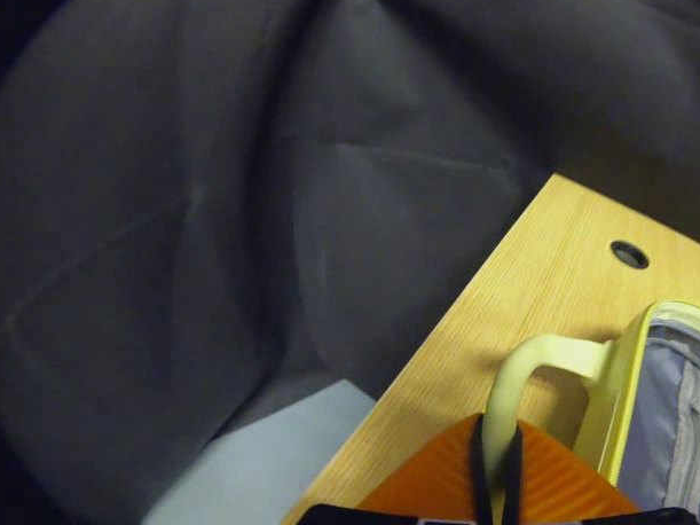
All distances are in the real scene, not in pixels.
* **distance from the spot at pixel [509, 60] to the spot at pixel [479, 200]:** 24.5 centimeters
* **measured depth of the spot at pixel [296, 300]:** 67.0 centimeters
* **nearest pick (the spot at pixel [605, 78], the spot at pixel [395, 504]):** the spot at pixel [395, 504]
* **est. distance the spot at pixel [395, 504] to the spot at pixel [296, 300]:** 59.8 centimeters
